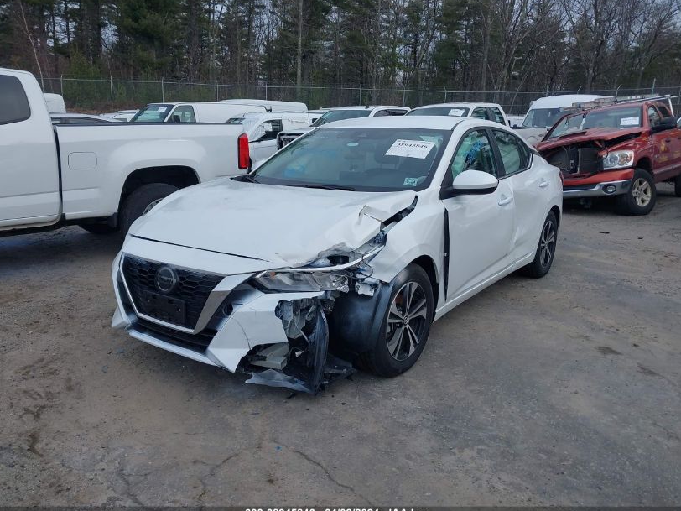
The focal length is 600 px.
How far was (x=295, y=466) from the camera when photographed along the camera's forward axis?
9.81 feet

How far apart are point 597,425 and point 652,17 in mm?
46016

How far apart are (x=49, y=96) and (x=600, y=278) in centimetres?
1720

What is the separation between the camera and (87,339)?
4494 millimetres

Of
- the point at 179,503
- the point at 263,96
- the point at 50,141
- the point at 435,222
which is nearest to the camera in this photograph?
the point at 179,503

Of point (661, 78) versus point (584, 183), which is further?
point (661, 78)

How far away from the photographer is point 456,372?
160 inches

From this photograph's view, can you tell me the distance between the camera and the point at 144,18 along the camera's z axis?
35539 millimetres

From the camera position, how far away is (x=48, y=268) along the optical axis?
6448 millimetres

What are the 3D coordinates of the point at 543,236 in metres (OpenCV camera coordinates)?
(2.10, -0.20, 6.17)

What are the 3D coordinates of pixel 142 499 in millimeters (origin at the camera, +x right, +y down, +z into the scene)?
(-901, 1113, 2727)

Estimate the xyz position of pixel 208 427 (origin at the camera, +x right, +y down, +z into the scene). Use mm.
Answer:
(-734, 956, 3323)

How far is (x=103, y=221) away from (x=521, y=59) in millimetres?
43409

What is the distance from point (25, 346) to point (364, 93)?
31677 millimetres

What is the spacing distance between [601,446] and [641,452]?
195 mm

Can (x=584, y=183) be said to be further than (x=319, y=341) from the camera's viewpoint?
Yes

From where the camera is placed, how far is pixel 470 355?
4.34 metres

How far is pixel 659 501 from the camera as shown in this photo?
2.78 m

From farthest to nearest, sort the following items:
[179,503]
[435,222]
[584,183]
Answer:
[584,183]
[435,222]
[179,503]

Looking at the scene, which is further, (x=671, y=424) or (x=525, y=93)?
(x=525, y=93)

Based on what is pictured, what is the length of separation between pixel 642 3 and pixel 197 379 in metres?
42.9

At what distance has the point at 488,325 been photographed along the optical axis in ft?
16.3

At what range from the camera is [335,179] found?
180 inches
